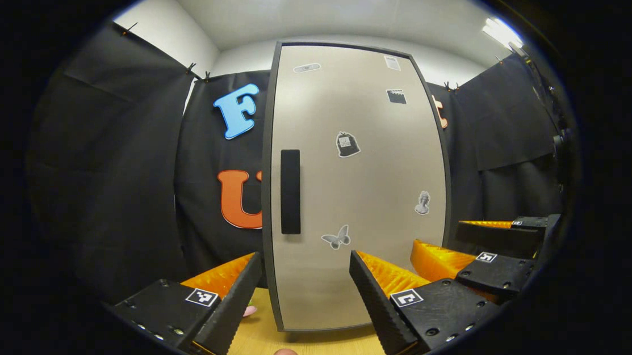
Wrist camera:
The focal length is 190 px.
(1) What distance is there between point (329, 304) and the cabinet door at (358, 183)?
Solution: 26.8 cm
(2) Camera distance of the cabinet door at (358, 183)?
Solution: 29.3 cm
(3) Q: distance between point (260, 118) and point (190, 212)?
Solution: 62.8 cm
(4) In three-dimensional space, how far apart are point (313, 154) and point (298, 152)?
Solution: 3.6 cm
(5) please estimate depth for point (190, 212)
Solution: 69.8 cm
